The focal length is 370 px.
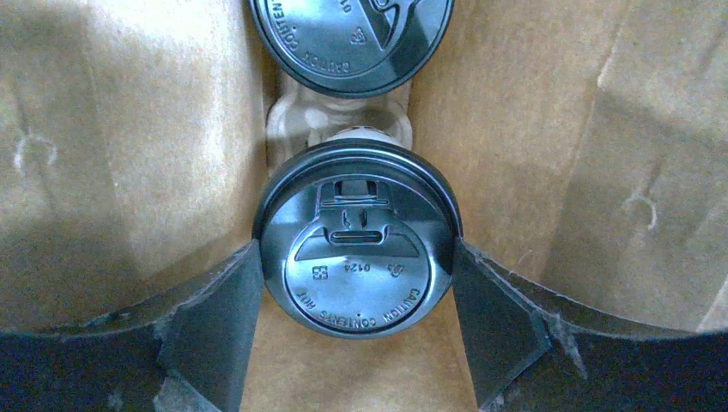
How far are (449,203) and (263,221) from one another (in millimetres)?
69

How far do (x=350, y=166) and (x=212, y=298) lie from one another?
70mm

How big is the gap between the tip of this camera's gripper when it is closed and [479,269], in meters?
0.058

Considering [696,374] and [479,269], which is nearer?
[696,374]

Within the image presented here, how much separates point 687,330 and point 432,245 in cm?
10.3

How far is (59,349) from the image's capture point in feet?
0.104

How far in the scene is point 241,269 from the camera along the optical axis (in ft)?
0.366

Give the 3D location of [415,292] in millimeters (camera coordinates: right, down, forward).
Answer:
(20, 31, 137)

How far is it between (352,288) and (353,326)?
1.6 centimetres

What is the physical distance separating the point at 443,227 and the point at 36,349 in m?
0.118

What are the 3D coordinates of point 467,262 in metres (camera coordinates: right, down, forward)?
(0.033, 0.017, 0.116)

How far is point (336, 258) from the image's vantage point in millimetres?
135

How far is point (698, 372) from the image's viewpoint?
0.099 ft

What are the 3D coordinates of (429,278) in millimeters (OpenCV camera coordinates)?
(19, 20, 102)

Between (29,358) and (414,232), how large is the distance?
114mm

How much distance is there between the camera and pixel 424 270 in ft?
0.358

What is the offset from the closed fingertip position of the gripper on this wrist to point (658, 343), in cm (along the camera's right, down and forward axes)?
(2.7, -0.5, -11.8)

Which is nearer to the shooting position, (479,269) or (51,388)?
(51,388)

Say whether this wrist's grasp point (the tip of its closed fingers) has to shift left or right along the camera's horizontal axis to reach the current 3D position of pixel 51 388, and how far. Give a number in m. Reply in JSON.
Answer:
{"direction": "left", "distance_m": 0.024}

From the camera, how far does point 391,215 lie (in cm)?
13.4

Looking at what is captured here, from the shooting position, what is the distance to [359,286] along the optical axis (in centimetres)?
13.8

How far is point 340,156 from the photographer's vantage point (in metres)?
0.139

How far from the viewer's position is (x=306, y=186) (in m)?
0.131
